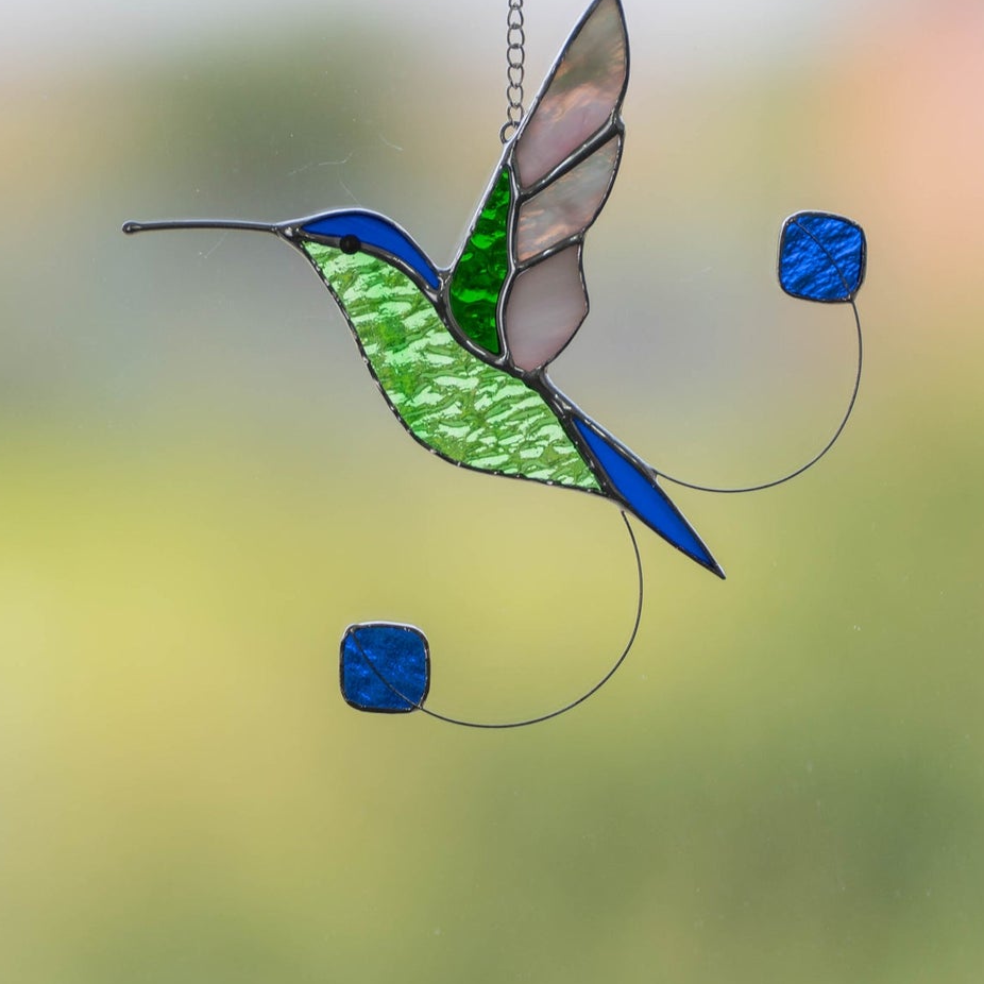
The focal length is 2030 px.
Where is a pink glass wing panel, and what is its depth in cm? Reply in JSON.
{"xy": [576, 92], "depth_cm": 46.3}
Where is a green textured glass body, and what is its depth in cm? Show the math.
Pixel: (445, 377)
Opposite edges: (304, 246), (595, 488)
Size in pixels = √((595 - 304)² + (488 - 246)²) = 378 px
Physical size ≈ 8.9 cm
Depth = focal length · physical size / size in pixels = 2030 · 8.9 / 378 = 47.8 cm
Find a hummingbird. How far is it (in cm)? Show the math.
Pixel: (501, 297)
Opposite edges: (501, 476), (593, 1)
Size in pixels = √((593 - 501)² + (476 - 1)²) = 484 px
Physical size ≈ 11.3 cm
Depth = focal length · physical size / size in pixels = 2030 · 11.3 / 484 = 47.4 cm
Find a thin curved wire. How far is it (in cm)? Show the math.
Pixel: (557, 711)
Opposite edges: (416, 711), (643, 613)
Size in pixels = √((643 - 416)² + (711 - 613)²) = 247 px
Physical size ≈ 6.5 cm
Depth = focal length · physical size / size in pixels = 2030 · 6.5 / 247 = 53.4 cm
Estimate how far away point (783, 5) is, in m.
0.53
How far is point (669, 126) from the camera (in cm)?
52.2
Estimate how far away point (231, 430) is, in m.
0.53
